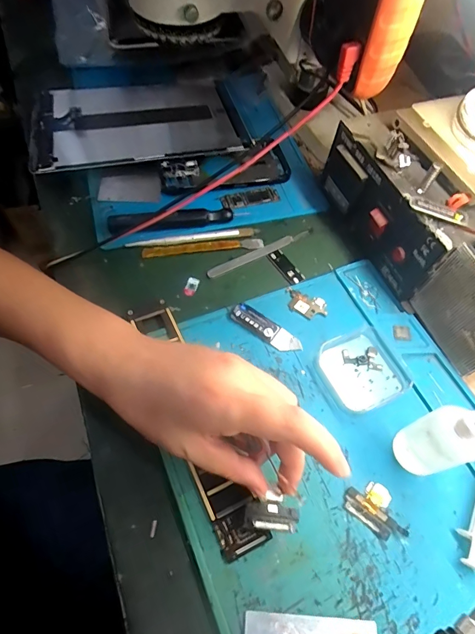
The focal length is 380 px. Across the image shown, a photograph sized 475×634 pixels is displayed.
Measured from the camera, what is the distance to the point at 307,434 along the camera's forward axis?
0.204 m

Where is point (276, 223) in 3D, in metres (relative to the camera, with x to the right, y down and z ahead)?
(0.041, -0.099, 0.408)

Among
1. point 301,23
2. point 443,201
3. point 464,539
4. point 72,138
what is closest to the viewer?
point 464,539

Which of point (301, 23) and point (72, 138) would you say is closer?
point (301, 23)

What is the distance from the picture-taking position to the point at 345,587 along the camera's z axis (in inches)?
9.79

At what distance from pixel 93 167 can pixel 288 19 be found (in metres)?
0.241

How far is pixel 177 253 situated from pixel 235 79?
0.937 feet

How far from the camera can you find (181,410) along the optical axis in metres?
0.214

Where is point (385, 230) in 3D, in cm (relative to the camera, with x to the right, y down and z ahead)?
(13.1, -7.7, 34.4)

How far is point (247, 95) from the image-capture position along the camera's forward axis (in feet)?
1.618

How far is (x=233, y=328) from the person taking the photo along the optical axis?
0.336 m

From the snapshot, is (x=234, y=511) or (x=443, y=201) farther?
(x=443, y=201)

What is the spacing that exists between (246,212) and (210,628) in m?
0.347

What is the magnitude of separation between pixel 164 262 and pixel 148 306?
0.181ft

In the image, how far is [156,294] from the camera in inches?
13.52

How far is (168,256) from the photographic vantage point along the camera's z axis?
0.374 meters

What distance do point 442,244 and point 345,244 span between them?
0.109 meters

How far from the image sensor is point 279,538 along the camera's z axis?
0.259m

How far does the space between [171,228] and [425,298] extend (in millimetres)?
244

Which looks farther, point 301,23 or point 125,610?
point 301,23

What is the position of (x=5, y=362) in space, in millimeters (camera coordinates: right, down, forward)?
(-687, 135, 1110)

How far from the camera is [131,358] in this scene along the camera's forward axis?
0.237 m

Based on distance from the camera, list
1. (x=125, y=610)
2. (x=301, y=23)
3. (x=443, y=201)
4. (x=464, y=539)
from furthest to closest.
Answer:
(x=301, y=23) → (x=443, y=201) → (x=464, y=539) → (x=125, y=610)
